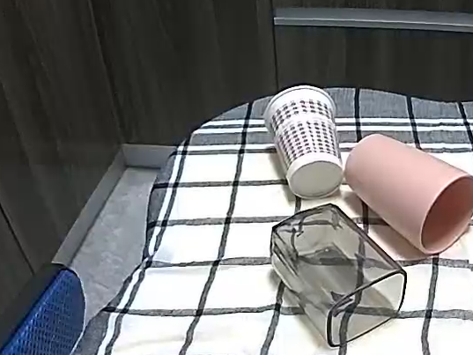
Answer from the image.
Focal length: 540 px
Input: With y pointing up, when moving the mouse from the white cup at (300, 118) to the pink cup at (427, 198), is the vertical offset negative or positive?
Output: negative
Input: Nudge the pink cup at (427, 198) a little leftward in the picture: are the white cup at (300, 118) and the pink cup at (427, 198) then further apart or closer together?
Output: closer together
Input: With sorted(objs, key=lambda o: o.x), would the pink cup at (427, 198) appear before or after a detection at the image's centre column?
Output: after
